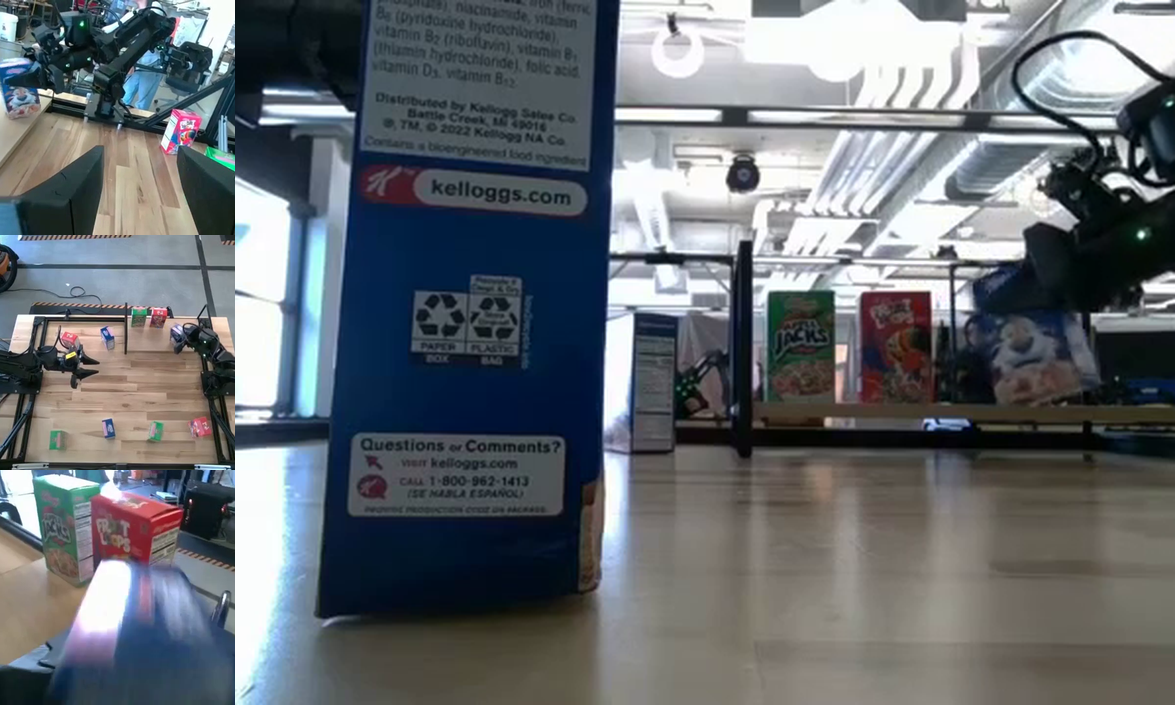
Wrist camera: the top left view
How far the fingers are from the box near [19, 91] in cm? Measured at the fingertips, my distance to the box near [19, 91] is 44.4 cm.
